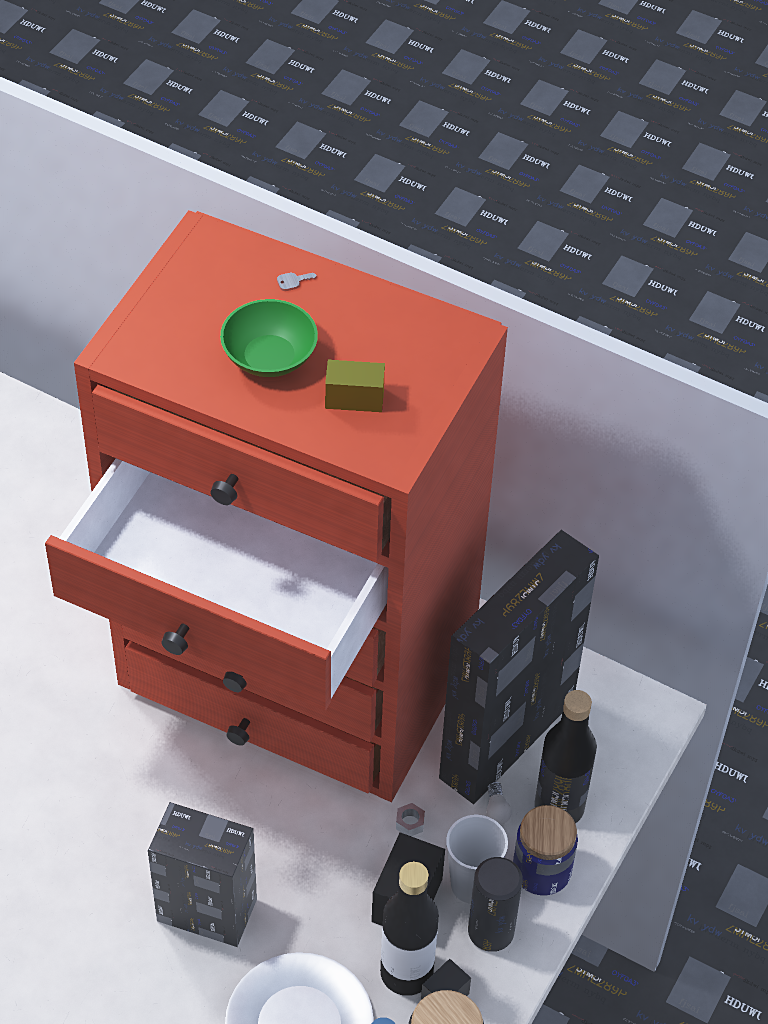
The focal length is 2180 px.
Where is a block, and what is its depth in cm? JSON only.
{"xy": [354, 385], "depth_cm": 213.2}
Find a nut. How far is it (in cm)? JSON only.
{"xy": [413, 812], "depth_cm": 256.2}
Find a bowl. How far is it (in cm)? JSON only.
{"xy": [269, 337], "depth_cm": 221.2}
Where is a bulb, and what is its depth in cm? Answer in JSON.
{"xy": [498, 804], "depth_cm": 254.8}
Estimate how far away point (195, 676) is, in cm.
254.4
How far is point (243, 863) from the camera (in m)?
2.365
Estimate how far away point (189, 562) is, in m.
2.329
